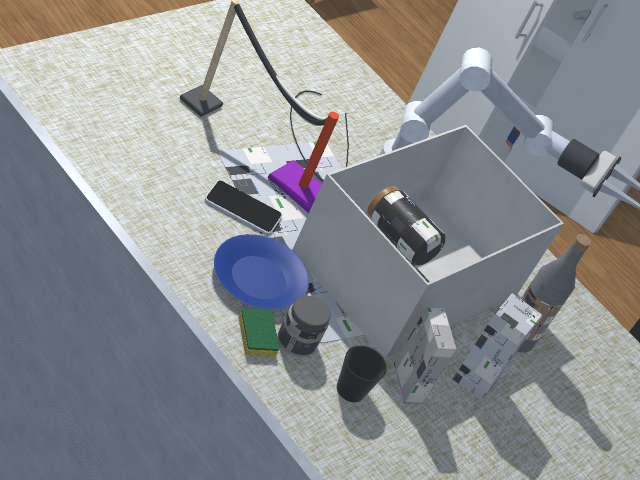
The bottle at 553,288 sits two hundred fifty-three centimetres from the camera.
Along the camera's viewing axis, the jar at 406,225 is two hundred fifty-one centimetres out.
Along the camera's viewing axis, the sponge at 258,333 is two hundred forty-three centimetres out.
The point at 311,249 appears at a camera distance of two hundred sixty centimetres.
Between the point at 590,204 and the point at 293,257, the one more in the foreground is the point at 293,257.
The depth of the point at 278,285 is two hundred fifty-six centimetres.
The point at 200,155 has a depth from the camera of two hundred seventy-five centimetres.
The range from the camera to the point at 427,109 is two hundred eighty-one centimetres.
